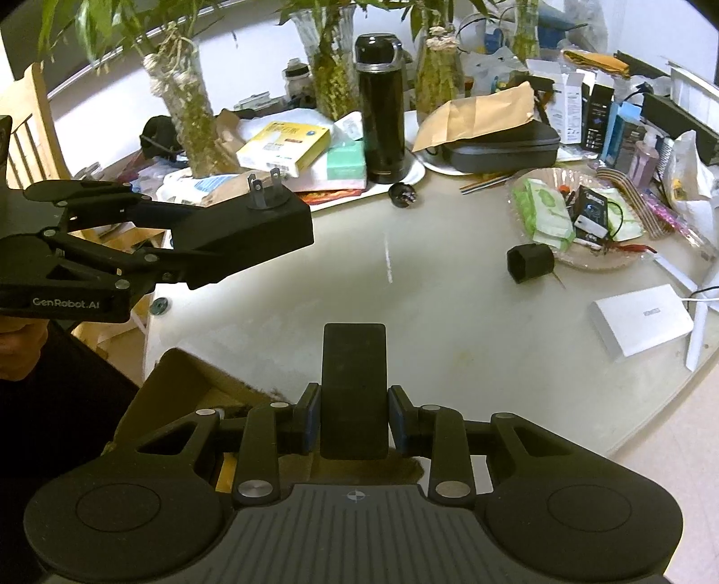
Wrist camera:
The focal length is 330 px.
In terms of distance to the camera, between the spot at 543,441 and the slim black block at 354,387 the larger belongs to the slim black block at 354,387.
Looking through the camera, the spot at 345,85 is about 49 centimeters away.
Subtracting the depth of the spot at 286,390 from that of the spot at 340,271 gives 9 centimeters.
